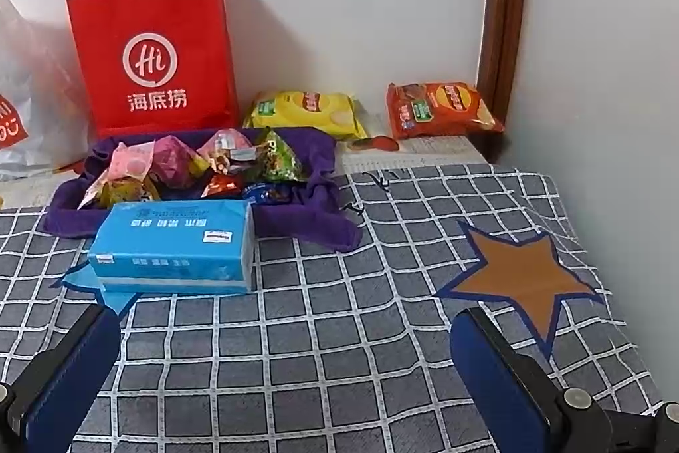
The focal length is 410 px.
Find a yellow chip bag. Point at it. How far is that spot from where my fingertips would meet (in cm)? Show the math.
Where the fingertips would meet: at (289, 307), depth ≈ 12.9 cm
Yellow chip bag: at (308, 111), depth ≈ 63.8 cm
Ahead = object depth - fingertip depth = 63.8 - 12.9 = 50.9 cm
Right of the fingertips ≈ 3.4 cm
Down from the fingertips ≈ -16.6 cm
Total distance = √(ahead² + right² + down²) = √(50.9² + 3.4² + (-16.6)²) = 53.6 cm
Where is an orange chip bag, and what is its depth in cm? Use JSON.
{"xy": [441, 108], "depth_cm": 64.4}
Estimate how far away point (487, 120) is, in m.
0.633
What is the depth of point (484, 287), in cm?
36.6
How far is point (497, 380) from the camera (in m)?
0.078
